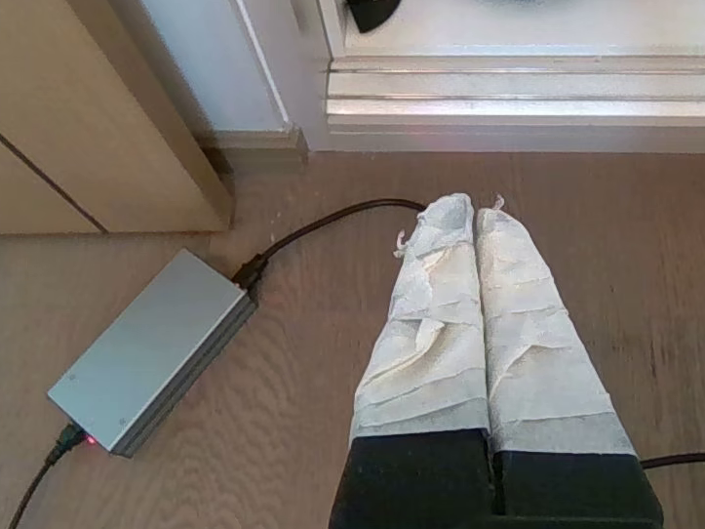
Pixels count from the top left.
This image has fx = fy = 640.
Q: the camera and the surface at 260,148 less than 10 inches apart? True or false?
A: False.
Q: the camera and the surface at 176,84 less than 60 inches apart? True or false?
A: True.
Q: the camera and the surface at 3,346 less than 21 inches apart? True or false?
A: False.
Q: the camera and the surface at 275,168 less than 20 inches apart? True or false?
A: False.
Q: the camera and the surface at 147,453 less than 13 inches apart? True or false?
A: False.
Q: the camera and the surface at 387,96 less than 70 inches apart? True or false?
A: True.
